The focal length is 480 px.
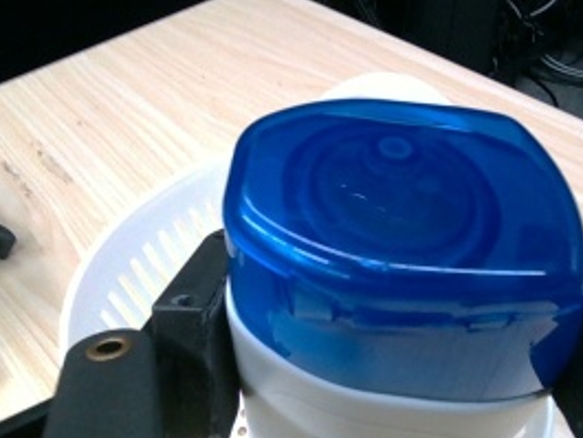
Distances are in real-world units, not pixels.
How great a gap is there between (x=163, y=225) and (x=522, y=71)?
1.539m

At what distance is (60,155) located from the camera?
37.8cm

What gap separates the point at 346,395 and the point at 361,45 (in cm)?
42.5

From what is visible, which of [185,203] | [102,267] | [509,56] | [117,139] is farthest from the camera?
[509,56]

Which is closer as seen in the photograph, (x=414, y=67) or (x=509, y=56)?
(x=414, y=67)

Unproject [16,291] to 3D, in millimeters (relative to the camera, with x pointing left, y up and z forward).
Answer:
(162, -43, 299)

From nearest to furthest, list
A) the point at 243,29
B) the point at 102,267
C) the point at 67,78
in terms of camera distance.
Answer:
the point at 102,267, the point at 67,78, the point at 243,29

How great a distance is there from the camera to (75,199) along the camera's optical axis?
0.345 meters

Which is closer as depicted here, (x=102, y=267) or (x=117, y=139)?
(x=102, y=267)

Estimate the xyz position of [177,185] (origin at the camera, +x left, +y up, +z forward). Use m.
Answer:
(0.045, 0.013, 0.196)

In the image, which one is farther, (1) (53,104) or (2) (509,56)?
(2) (509,56)

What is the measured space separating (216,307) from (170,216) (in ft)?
0.426

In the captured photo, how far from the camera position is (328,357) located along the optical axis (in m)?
0.065

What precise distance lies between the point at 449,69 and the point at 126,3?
81.0 centimetres

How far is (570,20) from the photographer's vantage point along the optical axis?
1461 millimetres

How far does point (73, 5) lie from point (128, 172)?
2.424ft

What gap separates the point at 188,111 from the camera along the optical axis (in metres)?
0.398

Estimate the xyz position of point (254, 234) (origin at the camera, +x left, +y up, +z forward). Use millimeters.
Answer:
(5, -2, 64)

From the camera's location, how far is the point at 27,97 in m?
0.431

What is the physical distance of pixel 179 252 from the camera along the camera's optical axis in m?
0.206

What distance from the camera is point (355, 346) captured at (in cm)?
6.3

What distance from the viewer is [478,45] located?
1.225 m
